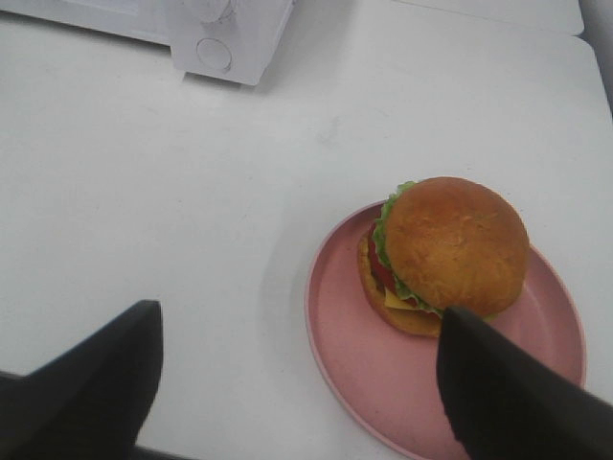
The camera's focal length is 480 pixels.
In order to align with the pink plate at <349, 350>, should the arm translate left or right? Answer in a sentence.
To line up with the pink plate at <349, 350>, the gripper must shift right.
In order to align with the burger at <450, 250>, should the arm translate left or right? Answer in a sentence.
To line up with the burger at <450, 250>, the gripper must shift right.
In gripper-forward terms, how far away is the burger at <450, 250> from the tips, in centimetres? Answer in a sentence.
Along the gripper's pointing direction, the burger at <450, 250> lies ahead of the fingertips by 17.0 cm.
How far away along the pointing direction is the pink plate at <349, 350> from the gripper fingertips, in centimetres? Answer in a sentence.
Ignoring sideways offset, the pink plate at <349, 350> is ahead of the fingertips along the approach axis by 18.5 cm.
